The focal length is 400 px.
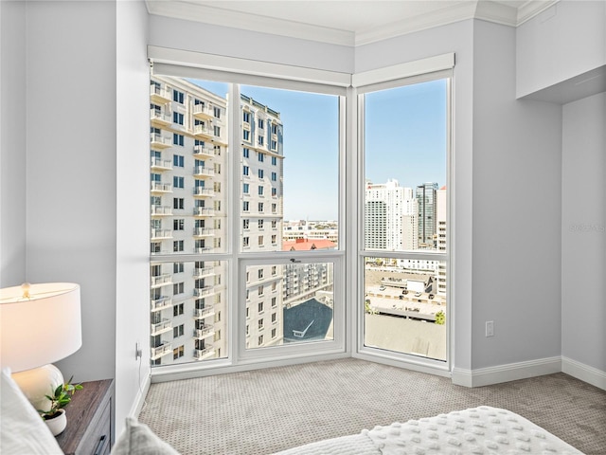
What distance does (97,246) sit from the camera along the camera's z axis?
1.90 meters

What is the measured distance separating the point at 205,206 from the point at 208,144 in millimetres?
474

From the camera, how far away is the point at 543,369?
312 centimetres

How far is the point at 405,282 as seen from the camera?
328 cm

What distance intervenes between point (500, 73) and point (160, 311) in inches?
120

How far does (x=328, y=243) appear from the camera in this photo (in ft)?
11.4

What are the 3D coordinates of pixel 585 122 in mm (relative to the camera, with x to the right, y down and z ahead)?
(2084, -771, 2980)

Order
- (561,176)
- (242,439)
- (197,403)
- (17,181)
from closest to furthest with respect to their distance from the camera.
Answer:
(17,181) < (242,439) < (197,403) < (561,176)

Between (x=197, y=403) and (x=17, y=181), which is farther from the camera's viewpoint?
(x=197, y=403)

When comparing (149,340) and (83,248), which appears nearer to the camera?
(83,248)

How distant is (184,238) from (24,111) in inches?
56.2

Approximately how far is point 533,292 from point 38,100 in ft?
11.1

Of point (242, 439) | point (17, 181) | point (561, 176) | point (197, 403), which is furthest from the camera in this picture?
point (561, 176)

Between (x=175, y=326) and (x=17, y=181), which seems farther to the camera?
(x=175, y=326)

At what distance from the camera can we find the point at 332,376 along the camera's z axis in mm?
3043

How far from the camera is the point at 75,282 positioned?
188 centimetres

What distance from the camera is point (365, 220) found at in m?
3.41

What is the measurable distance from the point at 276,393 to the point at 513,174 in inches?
91.6

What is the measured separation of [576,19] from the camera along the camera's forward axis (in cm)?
256

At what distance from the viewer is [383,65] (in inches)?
127

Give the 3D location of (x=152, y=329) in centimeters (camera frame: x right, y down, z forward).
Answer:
(-110, 75, 297)

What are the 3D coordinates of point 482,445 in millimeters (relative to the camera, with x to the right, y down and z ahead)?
(541, 658, 1219)

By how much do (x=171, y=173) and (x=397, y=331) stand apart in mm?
2168
